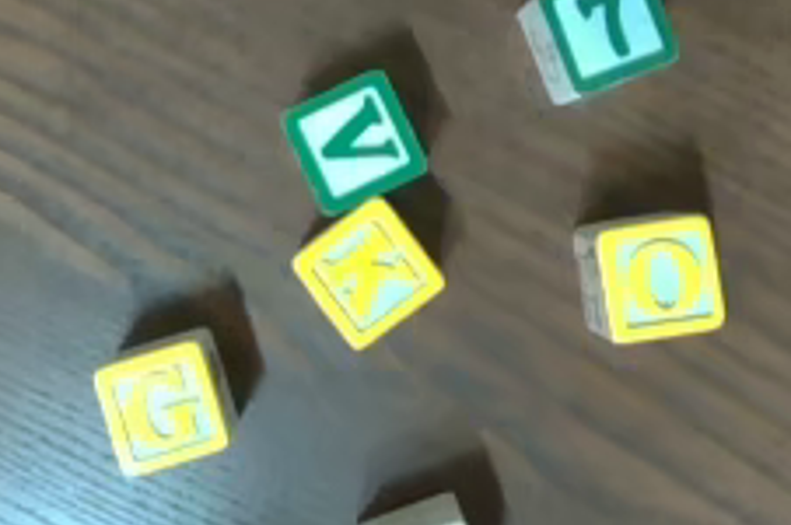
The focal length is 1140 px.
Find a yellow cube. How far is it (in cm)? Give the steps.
Location: (365, 267)
Edges: (331, 225), (402, 320)
Span in pixels = √((402 - 331)² + (320 - 225)²) = 119 px
Physical span ≈ 3.1 cm
Depth = focal length · physical span / span in pixels = 1140 · 3.1 / 119 = 29.7 cm
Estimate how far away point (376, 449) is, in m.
0.328
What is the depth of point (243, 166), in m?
0.333
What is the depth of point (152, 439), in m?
0.302
